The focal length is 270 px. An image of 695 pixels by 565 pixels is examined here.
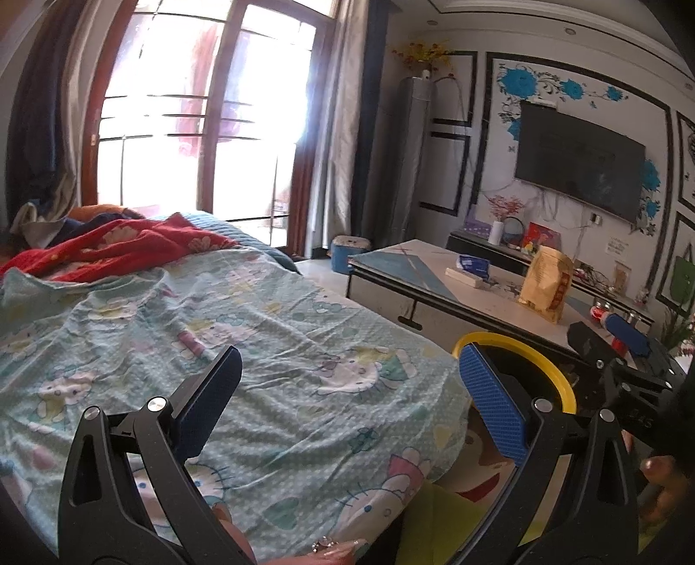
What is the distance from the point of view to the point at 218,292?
1.349 ft

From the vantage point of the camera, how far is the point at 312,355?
313 millimetres

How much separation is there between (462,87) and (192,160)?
2.468 meters

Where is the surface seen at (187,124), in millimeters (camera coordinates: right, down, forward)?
(-1003, -959, 1253)

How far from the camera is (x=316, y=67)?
1.685m

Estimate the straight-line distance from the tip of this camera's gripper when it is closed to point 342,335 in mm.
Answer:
235

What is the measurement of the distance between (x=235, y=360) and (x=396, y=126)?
8.422ft

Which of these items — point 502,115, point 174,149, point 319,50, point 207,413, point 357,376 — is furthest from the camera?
point 502,115

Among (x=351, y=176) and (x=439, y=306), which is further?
(x=351, y=176)

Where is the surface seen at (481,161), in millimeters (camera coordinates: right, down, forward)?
(1234, -1068, 2087)

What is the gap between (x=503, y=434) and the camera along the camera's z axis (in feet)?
0.215

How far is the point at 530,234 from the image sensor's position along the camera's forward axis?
1.904 metres

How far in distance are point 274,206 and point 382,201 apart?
100.2 cm

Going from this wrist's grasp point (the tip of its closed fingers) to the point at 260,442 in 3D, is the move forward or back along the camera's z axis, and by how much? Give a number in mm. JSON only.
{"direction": "forward", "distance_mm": 56}

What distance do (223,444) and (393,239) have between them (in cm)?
242.5

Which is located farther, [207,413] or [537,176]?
[537,176]

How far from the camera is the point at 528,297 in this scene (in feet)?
2.814

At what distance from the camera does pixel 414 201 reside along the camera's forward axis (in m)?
2.381

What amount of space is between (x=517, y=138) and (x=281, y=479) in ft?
8.690

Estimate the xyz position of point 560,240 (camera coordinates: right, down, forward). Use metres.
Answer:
(1.807, -0.311, 1.736)

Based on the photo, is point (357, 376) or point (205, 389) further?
point (357, 376)

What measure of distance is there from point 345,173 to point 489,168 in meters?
1.324

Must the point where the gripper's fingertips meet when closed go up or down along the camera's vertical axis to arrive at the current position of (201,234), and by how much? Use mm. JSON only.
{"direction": "up", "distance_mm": 134}

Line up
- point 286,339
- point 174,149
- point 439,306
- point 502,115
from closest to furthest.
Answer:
point 286,339, point 439,306, point 174,149, point 502,115

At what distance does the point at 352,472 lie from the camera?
0.567 ft

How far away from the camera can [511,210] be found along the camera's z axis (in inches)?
74.97

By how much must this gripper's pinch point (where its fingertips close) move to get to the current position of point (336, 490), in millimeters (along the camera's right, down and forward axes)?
(-8, 127, 25)
